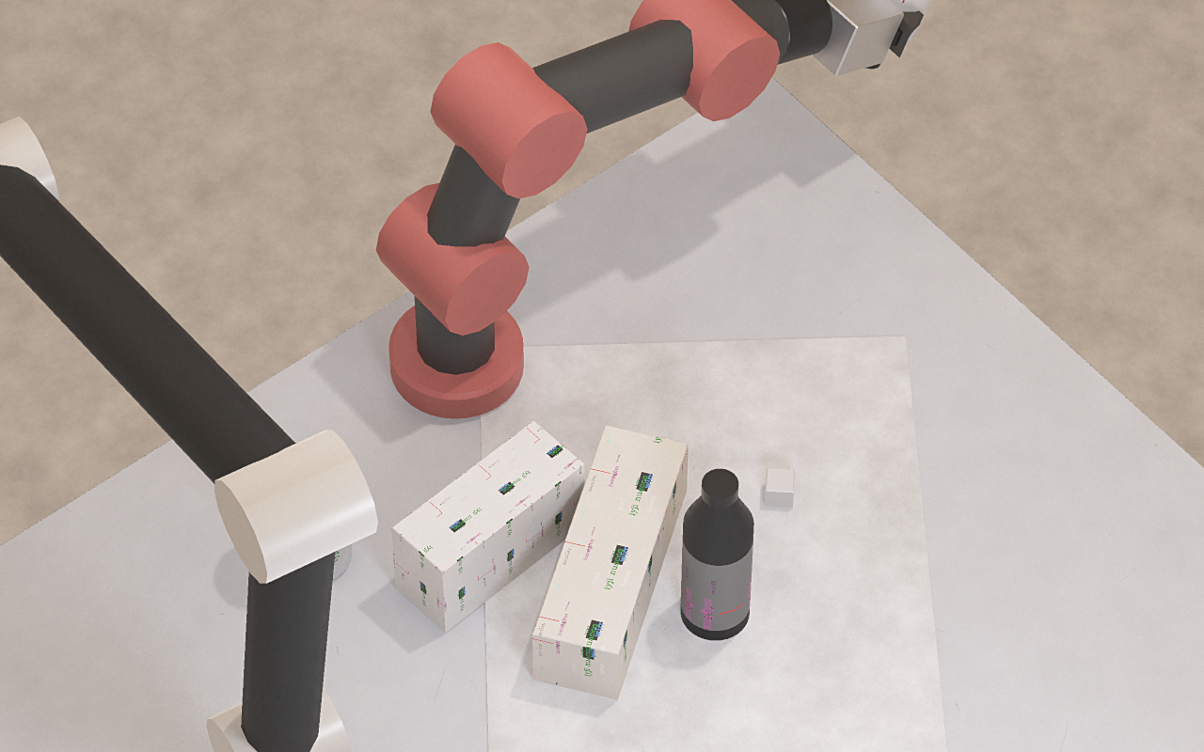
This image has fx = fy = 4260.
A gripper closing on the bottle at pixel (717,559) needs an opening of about 0.06 meters.
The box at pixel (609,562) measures 0.09 meters across.
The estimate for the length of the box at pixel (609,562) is 0.23 meters.
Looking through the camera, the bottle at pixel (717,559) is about 3.44 meters away.
